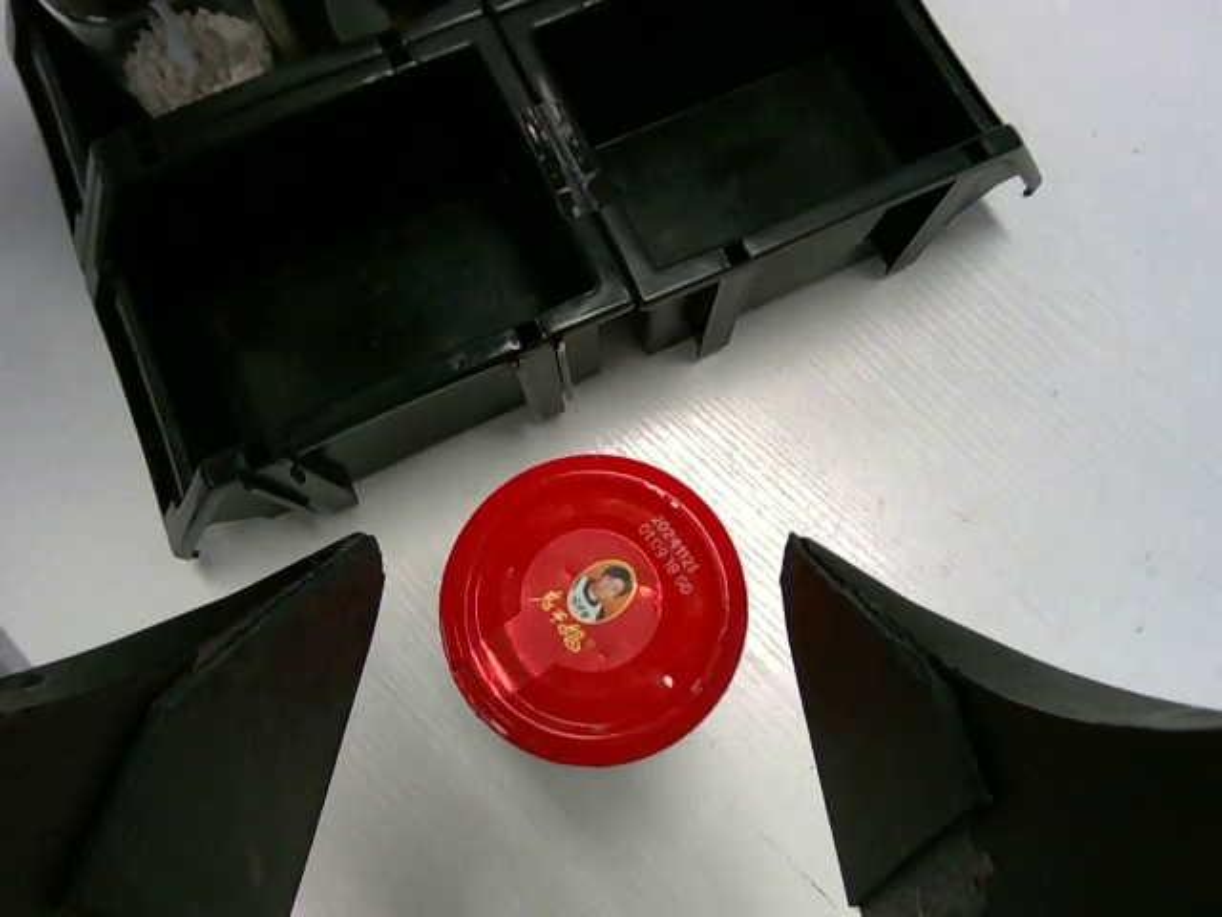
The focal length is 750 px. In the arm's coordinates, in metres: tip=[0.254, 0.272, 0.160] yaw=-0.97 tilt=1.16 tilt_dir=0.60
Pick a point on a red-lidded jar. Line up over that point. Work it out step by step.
Red-lidded jar: at (596, 587)
Where the gripper would land: (582, 560)
Offset right in the picture ≈ 0.003 m
Offset up in the picture ≈ -0.006 m
Picture right, in the arm's axes = (cos(yaw), sin(yaw)) = (cos(-0.97), sin(-0.97)) = (0.565, -0.825)
Picture up, in the arm's axes = (-sin(yaw), cos(yaw)) = (0.825, 0.565)
Move = offset right × picture right + offset up × picture up = 0.003 × (0.565, -0.825) + (-0.006) × (0.825, 0.565) = (-0.003, -0.006) m
Target = tip + move = (0.254, 0.272) + (-0.003, -0.006) = (0.251, 0.266) m
Distance to move = √((-0.003)² + (-0.006)²) = 0.007 m
Already lined up (within 0.02 m)? 0.007 < 0.02, so yes
